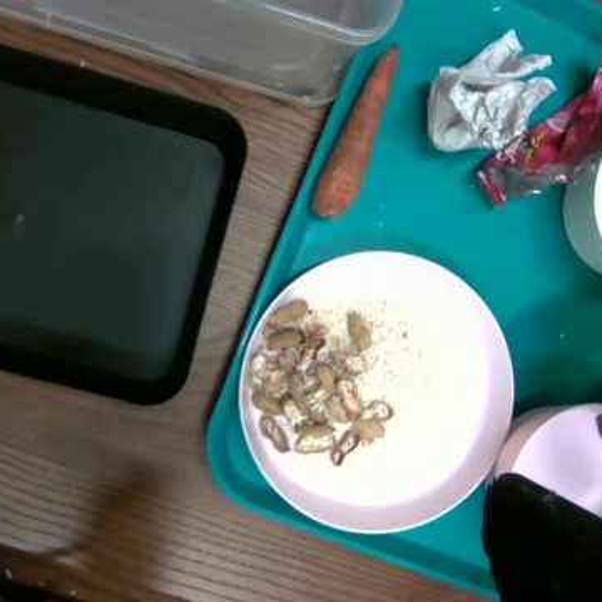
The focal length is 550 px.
To drag the red crinkled snack wrapper toward the middle of the image, which side of it do you hold, right or left?
Answer:
left
To approach the plate at <405, 477>, should a gripper at the image's centre head right or left in the picture?
Answer:
right
Suppose the robot wants the plate at <405, 477> dead centre in its view. Should it rotate the camera right or left?
Answer:
right
